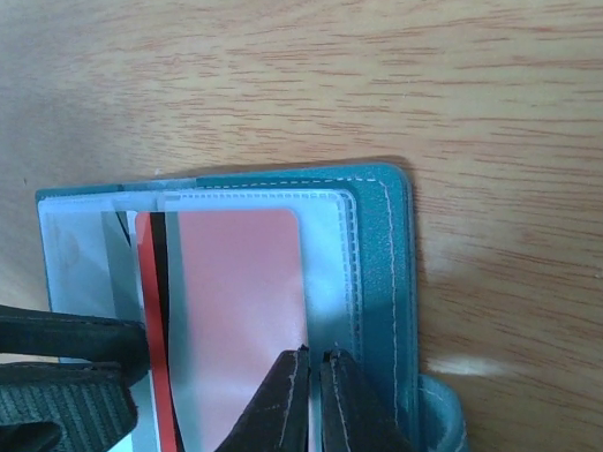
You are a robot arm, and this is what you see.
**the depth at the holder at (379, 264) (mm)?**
That's 87 mm.

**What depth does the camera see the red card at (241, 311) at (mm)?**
I'd estimate 108 mm.

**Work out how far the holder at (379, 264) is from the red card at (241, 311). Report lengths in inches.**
Somewhere around 1.5 in.

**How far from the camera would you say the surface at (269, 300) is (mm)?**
102 mm from the camera.

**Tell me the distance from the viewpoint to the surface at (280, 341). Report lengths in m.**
About 0.102 m.

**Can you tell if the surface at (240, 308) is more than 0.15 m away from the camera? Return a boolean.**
false

